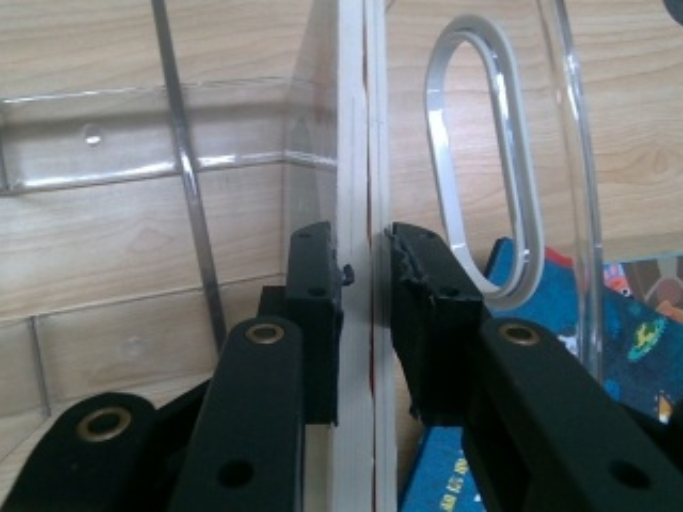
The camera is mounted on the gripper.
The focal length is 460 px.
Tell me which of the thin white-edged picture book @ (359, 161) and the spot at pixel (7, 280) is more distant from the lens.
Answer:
The spot at pixel (7, 280).
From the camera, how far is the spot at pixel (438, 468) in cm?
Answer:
22.4 centimetres.
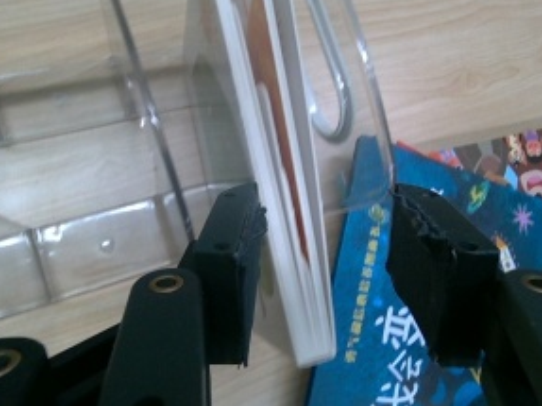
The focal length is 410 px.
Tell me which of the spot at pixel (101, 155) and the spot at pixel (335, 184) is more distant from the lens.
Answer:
The spot at pixel (101, 155).
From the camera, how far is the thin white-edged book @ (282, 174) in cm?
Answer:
15.6 centimetres.
